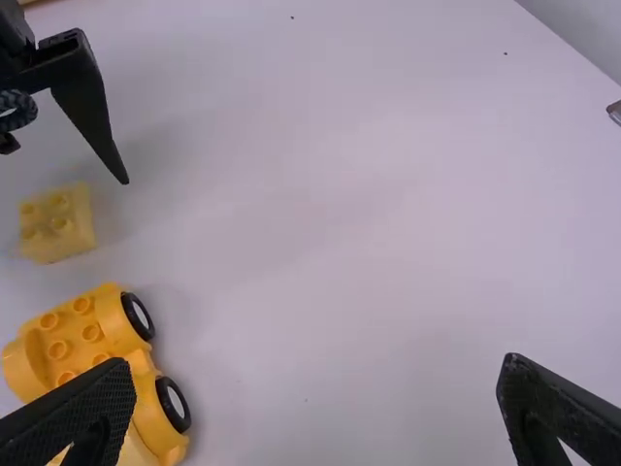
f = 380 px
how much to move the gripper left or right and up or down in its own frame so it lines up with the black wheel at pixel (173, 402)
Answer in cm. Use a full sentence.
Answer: Aligning the claw with the black wheel at pixel (173, 402) in the tool frame takes 6.5 cm to the left and 7.2 cm down.
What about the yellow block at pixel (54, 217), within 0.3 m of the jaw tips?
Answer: yes
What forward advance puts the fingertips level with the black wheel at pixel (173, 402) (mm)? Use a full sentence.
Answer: Measured along the approach axis, the fingertips are short of the black wheel at pixel (173, 402) by 53 mm.
